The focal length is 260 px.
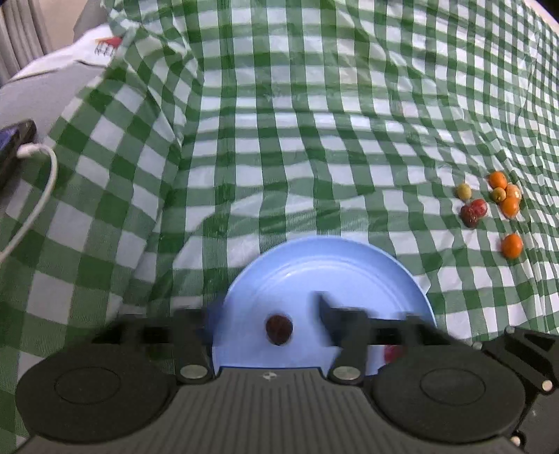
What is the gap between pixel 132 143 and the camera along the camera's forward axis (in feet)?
0.788

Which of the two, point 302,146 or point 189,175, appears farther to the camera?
point 302,146

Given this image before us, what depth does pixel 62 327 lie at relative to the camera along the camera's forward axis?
122 mm

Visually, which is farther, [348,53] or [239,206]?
[348,53]

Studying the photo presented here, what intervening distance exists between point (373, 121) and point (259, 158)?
22.1 cm

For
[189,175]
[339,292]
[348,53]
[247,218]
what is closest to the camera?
[339,292]

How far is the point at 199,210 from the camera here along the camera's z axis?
27.9 cm

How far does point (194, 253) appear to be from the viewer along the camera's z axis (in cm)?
24.7

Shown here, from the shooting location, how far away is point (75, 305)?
0.452 feet

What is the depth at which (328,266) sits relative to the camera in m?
0.244

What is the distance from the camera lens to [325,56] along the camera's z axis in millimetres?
379

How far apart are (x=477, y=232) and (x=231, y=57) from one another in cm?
48.3

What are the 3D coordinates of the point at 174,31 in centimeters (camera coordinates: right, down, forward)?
(-17.1, -35.6, 33.3)

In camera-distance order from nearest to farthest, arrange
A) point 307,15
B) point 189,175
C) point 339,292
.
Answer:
point 339,292
point 189,175
point 307,15

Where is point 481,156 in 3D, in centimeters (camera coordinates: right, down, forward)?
(41.3, -15.0, 36.8)

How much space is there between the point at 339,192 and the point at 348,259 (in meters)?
0.096

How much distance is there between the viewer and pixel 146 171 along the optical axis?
25.0 cm

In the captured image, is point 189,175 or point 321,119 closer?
point 189,175

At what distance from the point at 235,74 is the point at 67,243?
0.387m

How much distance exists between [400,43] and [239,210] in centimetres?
47.1

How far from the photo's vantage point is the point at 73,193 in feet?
0.539

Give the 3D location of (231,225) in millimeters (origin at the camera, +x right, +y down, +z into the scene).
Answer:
(-41, -8, 267)

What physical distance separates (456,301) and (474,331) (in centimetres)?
4.4
